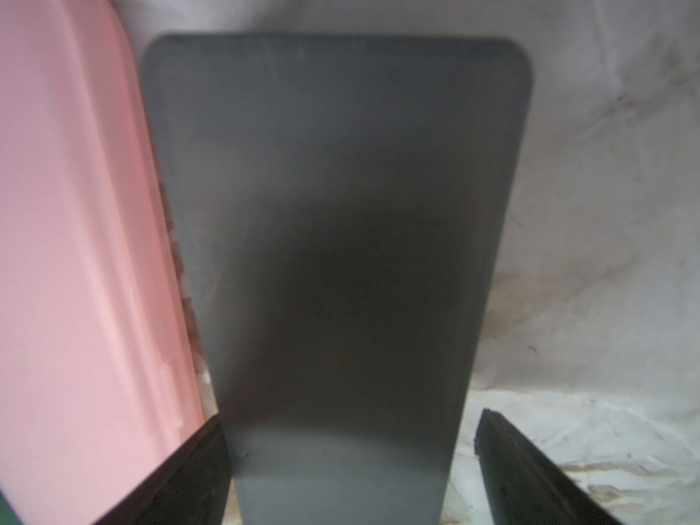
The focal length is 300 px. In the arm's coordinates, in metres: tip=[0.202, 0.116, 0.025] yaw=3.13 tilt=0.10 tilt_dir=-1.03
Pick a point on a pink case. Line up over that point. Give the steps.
Pink case: pixel (71, 392)
Spot straight below the gripper: (360, 429)
Gap right in the image ~ -0.089 m
Gap up in the image ~ 0.014 m
Image right, in the arm's axes = (cos(yaw), sin(yaw)) = (cos(3.13), sin(3.13)) = (-1.000, 0.012)
Image up, in the arm's axes = (-sin(yaw), cos(yaw)) = (-0.012, -1.000)
Move = gap right * image right + gap up * image up = -0.089 * (-1.000, 0.012) + 0.014 * (-0.012, -1.000) = (0.089, -0.015) m
New position = tip + move = (0.202, 0.116) + (0.089, -0.015) = (0.291, 0.101) m
Length of the move = sqrt(0.089**2 + (-0.015)**2) = 0.090 m
Lined up before moving (within 0.02 m)? 0.090 >= 0.02, so no
